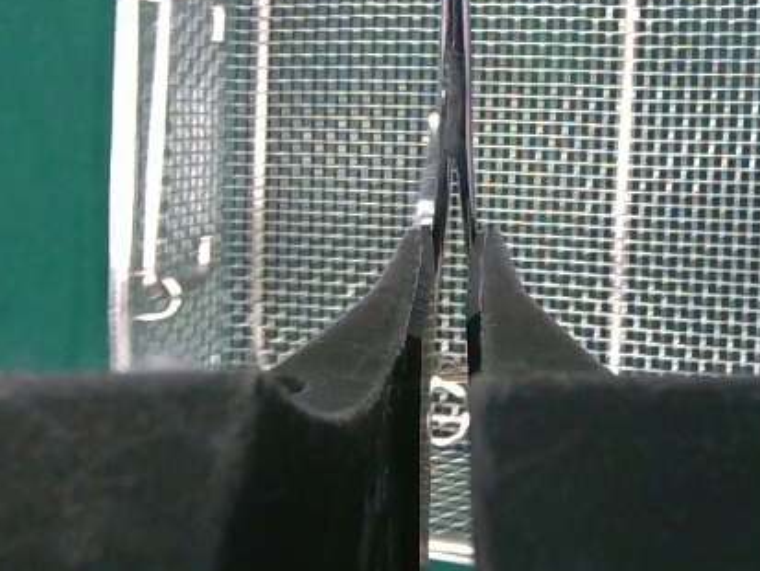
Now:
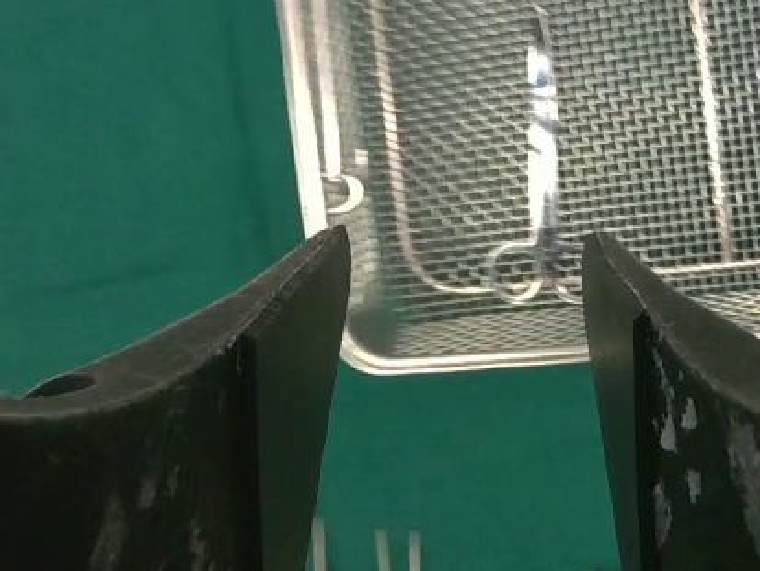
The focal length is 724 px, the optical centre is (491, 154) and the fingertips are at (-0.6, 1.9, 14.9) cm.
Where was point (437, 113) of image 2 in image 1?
[311, 196]
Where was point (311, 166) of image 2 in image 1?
[122, 259]
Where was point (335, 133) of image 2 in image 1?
[156, 227]
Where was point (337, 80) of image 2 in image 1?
[190, 149]
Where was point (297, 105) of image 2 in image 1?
[112, 188]
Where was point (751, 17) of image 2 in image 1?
[685, 132]
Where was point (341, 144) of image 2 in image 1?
[163, 239]
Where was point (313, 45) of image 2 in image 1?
[148, 114]
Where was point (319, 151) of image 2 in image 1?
[131, 247]
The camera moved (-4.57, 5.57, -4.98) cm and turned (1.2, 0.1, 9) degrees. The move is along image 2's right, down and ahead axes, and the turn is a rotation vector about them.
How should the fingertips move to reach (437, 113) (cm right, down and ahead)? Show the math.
Same point in image 1: (311, 196)
Lens distortion: small
Corrected for the turn = (311, 196) rotated by (-1.2, -0.1, -9) degrees = (319, 239)
Disparity in y = 239 - 113 = 126 px
Pixels from centre = 239 - 154 = 85 px
Depth = (focal length * move down - pixels from centre * move ahead) / disparity = (724 * 5.57 - 85 * (-4.98)) / 126 = (4032.68 - (-423.3)) / 126 = 4455.98 / 126 = 35.4 cm
Right of the camera = (x - centre x) * depth / focal length = (437 - 491) * 35.4 / 724 = -2.6 cm
Down from the camera = (y - centre y) * depth / focal length = (113 - 154) * 35.4 / 724 = -2.0 cm
Offset = (right, down, depth) - fingertips = (-2.6, -2.0, 35.4) - (-0.6, 1.9, 14.9) = (-2.0, -3.9, 20.5) cm
Between the fingers? no
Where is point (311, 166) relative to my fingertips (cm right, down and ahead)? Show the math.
Same point in image 1: (122, 259)
Lens distortion: small
Corrected for the turn = (122, 259) rotated by (-1.2, -0.1, -9) degrees = (141, 331)
Disparity in x = 141 - 311 = -170 px
Pixels from centre = 141 - 491 = -350 px
Depth = (focal length * move right - pixels from centre * move ahead) / disparity = (724 * (-4.57) - (-350) * (-4.98)) / (-170) = (-3308.68 - 1743) / (-170) = -5051.68 / (-170) = 29.7 cm
Right of the camera = (x - centre x) * depth / focal length = (311 - 491) * 29.7 / 724 = -7.4 cm
Down from the camera = (y - centre y) * depth / focal length = (166 - 154) * 29.7 / 724 = 0.5 cm
Offset = (right, down, depth) - fingertips = (-7.4, 0.5, 29.7) - (-0.6, 1.9, 14.9) = (-6.8, -1.4, 14.8) cm
Between the fingers? no
